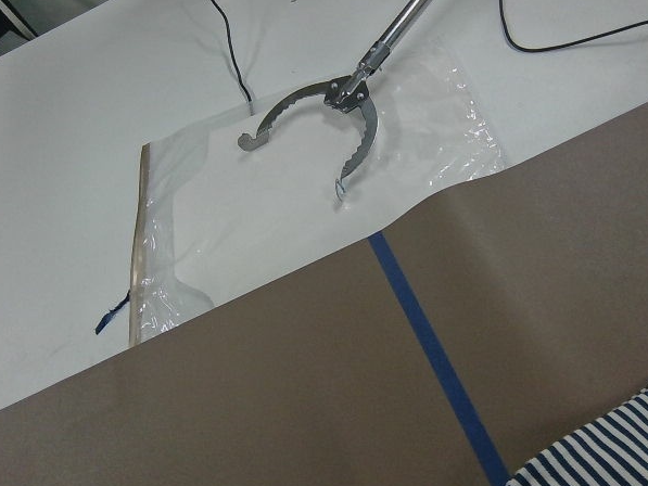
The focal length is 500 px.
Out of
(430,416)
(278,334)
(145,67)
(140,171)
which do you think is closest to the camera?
(430,416)

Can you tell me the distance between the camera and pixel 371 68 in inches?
20.32

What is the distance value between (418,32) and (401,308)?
1.289 ft

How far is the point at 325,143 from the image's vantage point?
517 millimetres

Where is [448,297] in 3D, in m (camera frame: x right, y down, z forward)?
(0.072, 0.032, 0.291)

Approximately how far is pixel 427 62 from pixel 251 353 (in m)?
0.38

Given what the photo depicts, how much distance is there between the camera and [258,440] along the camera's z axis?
285 millimetres

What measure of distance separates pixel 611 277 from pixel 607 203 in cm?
4.8

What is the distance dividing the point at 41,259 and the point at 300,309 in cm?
38.5

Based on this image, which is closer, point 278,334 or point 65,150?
point 278,334

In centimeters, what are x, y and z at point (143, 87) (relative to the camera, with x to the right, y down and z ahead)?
(-23.7, -20.5, 66.9)

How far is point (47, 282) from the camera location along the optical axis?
54.2 centimetres

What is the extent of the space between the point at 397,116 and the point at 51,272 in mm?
403

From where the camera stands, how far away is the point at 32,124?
27.66 inches

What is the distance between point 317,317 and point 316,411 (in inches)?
2.21

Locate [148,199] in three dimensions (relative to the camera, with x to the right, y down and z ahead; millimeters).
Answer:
(-193, -48, 558)

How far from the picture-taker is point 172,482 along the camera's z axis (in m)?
0.29

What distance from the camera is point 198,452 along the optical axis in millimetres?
292

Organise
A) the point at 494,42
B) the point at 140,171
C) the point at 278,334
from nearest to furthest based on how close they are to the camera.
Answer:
the point at 278,334 < the point at 494,42 < the point at 140,171

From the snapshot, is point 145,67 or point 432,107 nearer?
point 432,107

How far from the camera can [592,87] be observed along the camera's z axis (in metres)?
0.46

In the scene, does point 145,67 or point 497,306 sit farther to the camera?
point 145,67

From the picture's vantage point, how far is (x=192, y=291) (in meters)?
0.47
